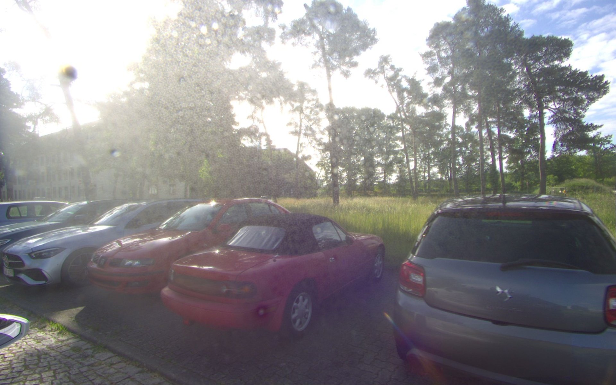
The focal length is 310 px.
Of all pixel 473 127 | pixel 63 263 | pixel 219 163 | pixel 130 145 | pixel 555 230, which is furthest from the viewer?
pixel 473 127

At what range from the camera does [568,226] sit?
2147mm

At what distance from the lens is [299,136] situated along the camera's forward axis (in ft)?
183

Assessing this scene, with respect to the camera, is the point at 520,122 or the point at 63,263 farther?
the point at 520,122

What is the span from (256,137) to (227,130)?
149 centimetres

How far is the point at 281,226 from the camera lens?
3957mm

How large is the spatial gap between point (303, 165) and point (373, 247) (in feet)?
173

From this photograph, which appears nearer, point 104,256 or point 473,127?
point 104,256

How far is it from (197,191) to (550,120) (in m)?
41.9

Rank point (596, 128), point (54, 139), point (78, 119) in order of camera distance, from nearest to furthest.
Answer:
point (54, 139), point (78, 119), point (596, 128)

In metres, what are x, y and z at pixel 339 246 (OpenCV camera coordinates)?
(0.44, 0.66, 4.47)

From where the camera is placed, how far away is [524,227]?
7.66ft

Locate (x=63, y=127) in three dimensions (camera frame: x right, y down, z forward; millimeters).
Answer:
(-20311, -5638, 26081)

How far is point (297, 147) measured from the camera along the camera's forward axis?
5530cm

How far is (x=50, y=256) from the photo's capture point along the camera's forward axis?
531 centimetres

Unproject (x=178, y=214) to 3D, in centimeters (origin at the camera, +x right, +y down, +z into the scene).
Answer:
(-259, 31, 626)

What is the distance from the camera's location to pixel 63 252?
5367 mm

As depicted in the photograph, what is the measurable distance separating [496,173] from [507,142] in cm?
628

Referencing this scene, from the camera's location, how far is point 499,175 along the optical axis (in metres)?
43.2

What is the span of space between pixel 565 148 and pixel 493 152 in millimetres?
8120

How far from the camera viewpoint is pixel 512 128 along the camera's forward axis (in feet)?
137

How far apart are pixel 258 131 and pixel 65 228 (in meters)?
10.2
